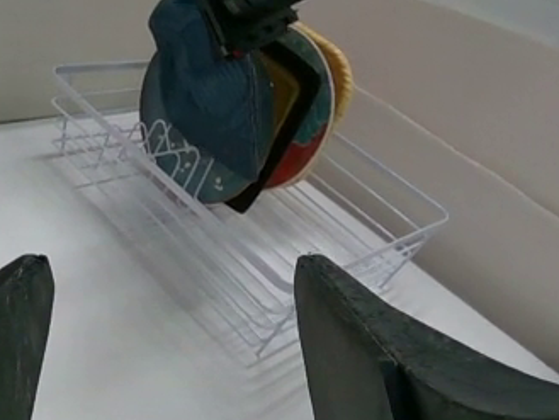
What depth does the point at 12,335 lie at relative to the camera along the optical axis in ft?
0.371

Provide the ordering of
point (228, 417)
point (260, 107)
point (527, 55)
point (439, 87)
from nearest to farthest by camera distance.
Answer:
point (228, 417)
point (260, 107)
point (527, 55)
point (439, 87)

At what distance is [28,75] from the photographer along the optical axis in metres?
0.841

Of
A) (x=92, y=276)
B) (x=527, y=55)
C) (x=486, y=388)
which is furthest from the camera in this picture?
(x=527, y=55)

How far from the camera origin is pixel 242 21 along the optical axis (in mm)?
582

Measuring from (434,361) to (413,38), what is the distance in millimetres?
866

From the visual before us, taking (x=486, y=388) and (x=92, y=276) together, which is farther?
(x=92, y=276)

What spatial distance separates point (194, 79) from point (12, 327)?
61.9 centimetres

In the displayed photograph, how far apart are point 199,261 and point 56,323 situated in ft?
0.643

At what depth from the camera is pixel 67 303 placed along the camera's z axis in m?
0.613

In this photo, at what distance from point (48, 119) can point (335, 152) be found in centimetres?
42.2

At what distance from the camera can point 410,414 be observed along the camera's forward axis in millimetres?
73

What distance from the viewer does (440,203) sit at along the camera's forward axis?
92.9 centimetres

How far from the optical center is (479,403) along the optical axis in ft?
0.219

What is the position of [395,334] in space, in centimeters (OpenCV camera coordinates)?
(1.6, 1.8, 9.8)

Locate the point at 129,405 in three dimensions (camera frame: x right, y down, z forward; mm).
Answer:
(-126, 164, 550)

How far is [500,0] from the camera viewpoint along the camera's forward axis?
448 millimetres

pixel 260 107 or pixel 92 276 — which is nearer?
pixel 92 276

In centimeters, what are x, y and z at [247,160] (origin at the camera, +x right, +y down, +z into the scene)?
(-3.7, -5.5, 73.6)

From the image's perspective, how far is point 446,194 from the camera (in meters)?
0.922

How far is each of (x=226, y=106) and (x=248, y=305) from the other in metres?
0.214

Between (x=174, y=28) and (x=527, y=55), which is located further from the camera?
(x=527, y=55)

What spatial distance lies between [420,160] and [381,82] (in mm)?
121
